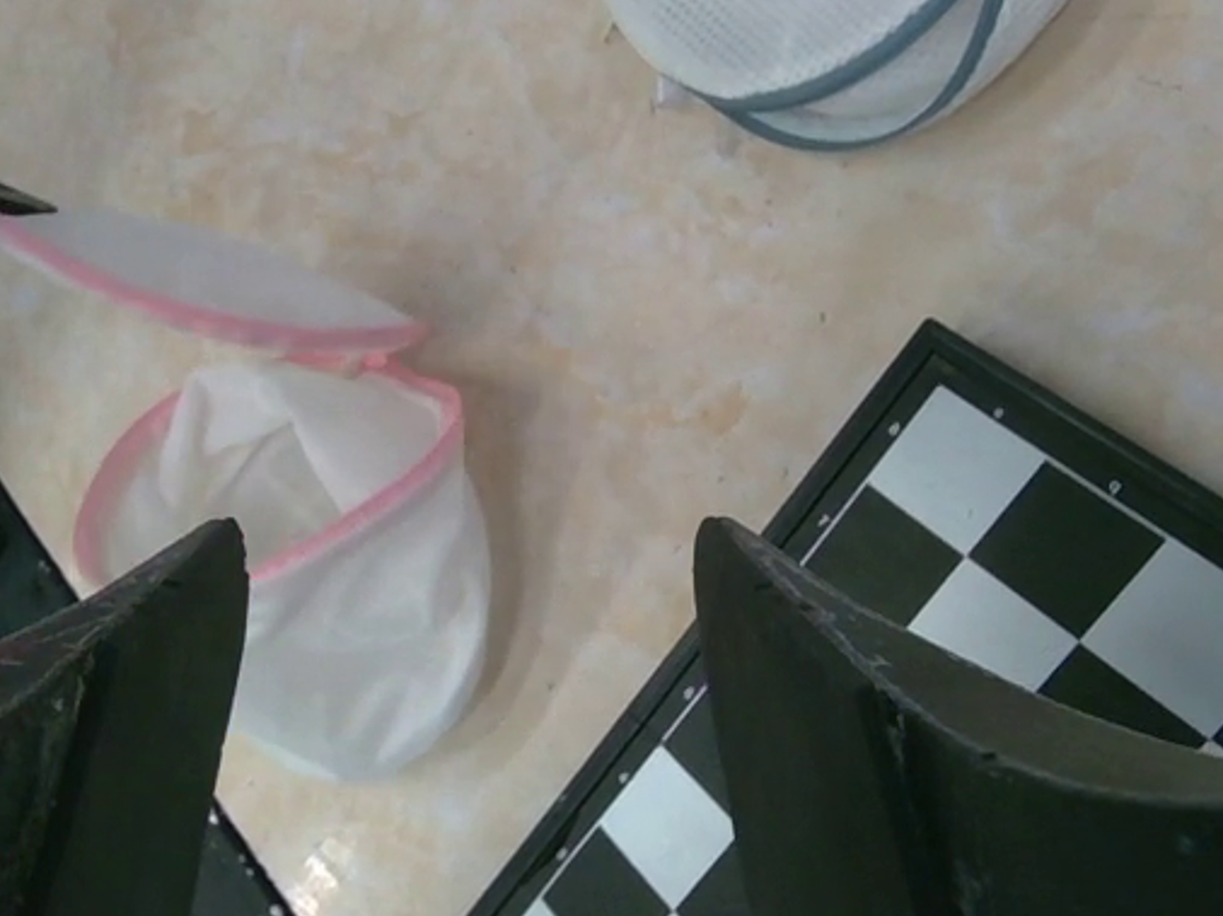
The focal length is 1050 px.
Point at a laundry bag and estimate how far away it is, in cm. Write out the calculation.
Position in the image: (303, 441)
Endpoints: (197, 228), (351, 780)
Span in pixels = sqrt((351 - 197)^2 + (780 - 228)^2) = 573 px
True span: about 21.0 cm
Distance from the camera = focal length * true span / span in pixels = 1050 * 21.0 / 573 = 38.5 cm
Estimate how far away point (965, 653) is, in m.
0.29
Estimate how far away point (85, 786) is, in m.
0.09
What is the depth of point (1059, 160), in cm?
32.1
